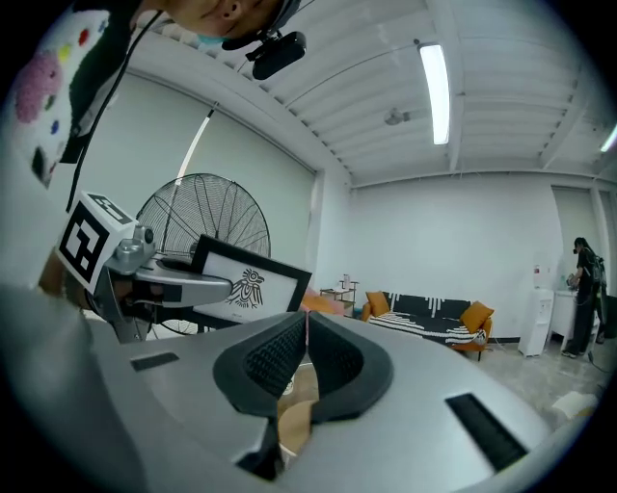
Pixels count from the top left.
- What's the z-distance of the spot at pixel (386,203) from the camera in centimeters? Say it as you would aloud.
- Two hundred fifty-one centimetres
- What's the depth of the spot at pixel (331,268) in this frame in centimeters? Say it as you would aloud.
- Two hundred thirty-two centimetres
- Please tell me the depth of the spot at pixel (343,202) as seen from the camera. [centimeters] Say it as you would aloud.
- Two hundred sixty-eight centimetres
- Estimate the distance from the camera to the spot at pixel (240,122). [centimeters] Say it as you would aloud.
- One hundred thirty-three centimetres
- How far away from the viewer does the spot at pixel (318,133) sit in centimeters? Say it as you would aloud.
- One hundred eighty-three centimetres
- Is the spot at pixel (321,278) at less than 96 centimetres from the camera? (yes/no)
- No
- What is the Euclidean distance between the spot at pixel (318,133) and the spot at pixel (343,202) in centimeters? Say it as you would aloud.
- One hundred thirty centimetres
- Where along the depth axis is the spot at pixel (265,204), counting from the camera in centimeters? Say it as you would aloud.
- One hundred sixty-six centimetres
